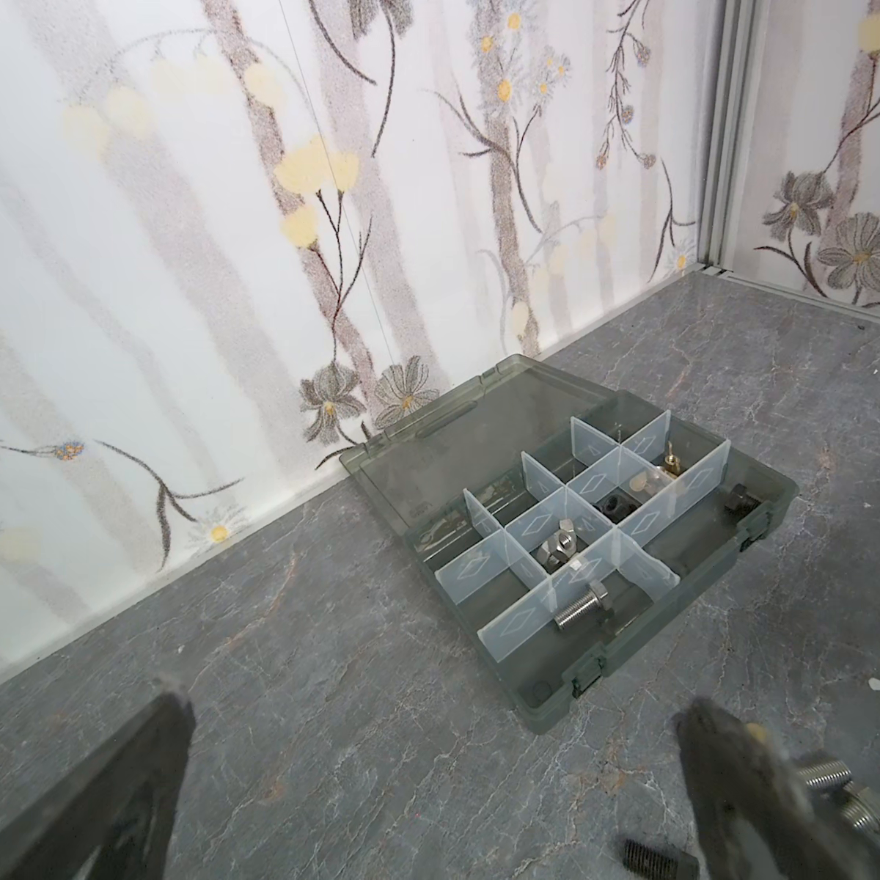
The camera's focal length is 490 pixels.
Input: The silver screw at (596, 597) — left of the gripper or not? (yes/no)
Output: no
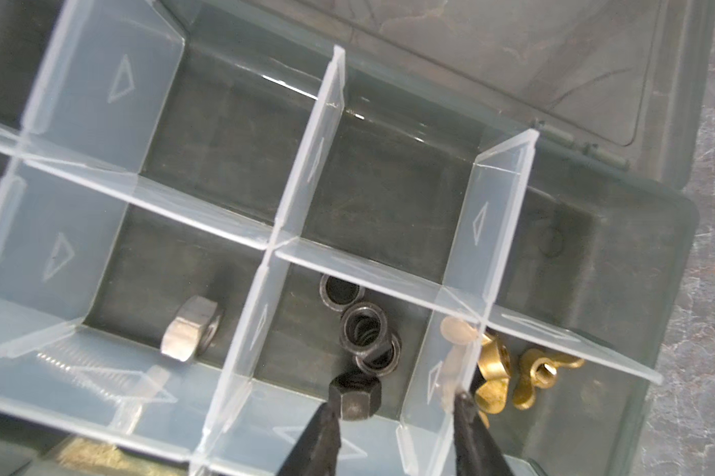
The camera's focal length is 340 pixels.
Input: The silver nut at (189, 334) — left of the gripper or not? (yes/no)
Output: yes
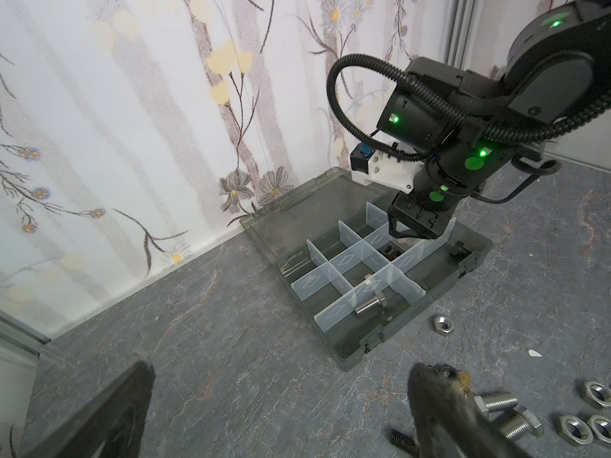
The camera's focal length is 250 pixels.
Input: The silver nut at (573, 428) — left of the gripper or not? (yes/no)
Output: no
